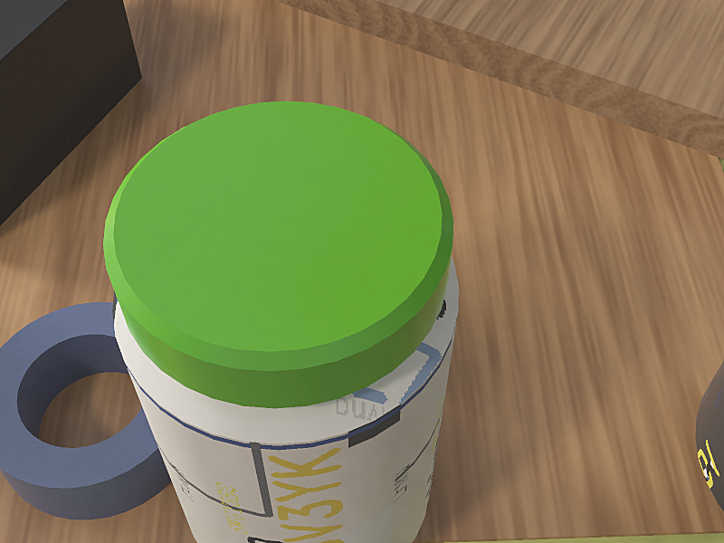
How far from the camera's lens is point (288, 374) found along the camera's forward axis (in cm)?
12.9

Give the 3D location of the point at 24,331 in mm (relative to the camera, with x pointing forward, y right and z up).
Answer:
(233, -87, -16)

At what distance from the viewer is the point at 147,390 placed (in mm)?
147

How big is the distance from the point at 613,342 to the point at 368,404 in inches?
5.15

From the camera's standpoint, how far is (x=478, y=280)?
0.267 meters

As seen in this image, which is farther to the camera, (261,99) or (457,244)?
(261,99)

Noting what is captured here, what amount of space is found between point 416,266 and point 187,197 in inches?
1.53

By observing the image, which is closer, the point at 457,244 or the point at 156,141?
the point at 457,244

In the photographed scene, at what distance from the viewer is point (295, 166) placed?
5.90 inches

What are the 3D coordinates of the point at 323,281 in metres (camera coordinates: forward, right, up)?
(0.135, -0.006, -0.002)

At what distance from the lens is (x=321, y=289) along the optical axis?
13.5 centimetres

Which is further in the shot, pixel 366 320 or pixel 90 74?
pixel 90 74

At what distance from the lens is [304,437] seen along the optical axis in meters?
0.141

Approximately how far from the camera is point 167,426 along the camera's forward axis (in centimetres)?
15.1

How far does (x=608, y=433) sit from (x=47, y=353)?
0.481 feet

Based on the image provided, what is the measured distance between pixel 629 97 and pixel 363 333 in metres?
0.201

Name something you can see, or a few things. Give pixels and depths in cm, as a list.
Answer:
- jar (288, 321): 13.1 cm

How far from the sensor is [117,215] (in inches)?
5.63
